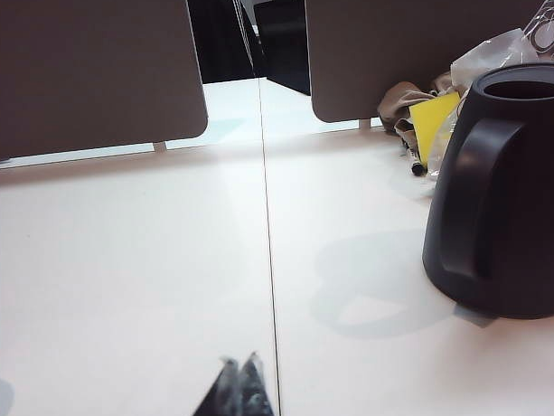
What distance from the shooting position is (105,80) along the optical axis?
72.5 centimetres

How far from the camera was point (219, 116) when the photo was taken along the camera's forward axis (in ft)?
3.31

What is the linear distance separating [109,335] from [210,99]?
38.15 inches

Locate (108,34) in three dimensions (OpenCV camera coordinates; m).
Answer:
(-0.282, -0.290, 0.692)

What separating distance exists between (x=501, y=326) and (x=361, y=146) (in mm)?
444

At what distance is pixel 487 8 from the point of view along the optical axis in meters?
0.69

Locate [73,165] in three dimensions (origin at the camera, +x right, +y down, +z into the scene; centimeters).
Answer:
(-38.2, -8.1, 77.9)

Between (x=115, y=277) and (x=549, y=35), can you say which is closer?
(x=115, y=277)

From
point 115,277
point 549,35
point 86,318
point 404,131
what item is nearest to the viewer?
point 86,318

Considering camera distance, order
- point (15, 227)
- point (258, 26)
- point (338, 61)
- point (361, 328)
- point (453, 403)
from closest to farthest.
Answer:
point (453, 403), point (361, 328), point (15, 227), point (338, 61), point (258, 26)

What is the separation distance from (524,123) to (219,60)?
2735mm

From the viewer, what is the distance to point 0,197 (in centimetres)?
66.6

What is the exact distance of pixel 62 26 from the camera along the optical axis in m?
0.68

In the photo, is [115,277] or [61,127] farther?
[61,127]

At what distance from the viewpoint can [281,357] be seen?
0.31 metres

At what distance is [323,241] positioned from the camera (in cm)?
44.9

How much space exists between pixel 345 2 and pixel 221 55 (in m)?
2.25

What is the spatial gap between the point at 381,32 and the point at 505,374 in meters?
0.60

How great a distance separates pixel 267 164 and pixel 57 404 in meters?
0.47

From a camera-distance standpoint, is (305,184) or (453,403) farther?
(305,184)

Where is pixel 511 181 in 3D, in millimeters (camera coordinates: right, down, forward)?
(155, -18, 272)

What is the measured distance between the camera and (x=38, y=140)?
769 millimetres

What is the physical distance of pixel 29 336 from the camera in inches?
14.16
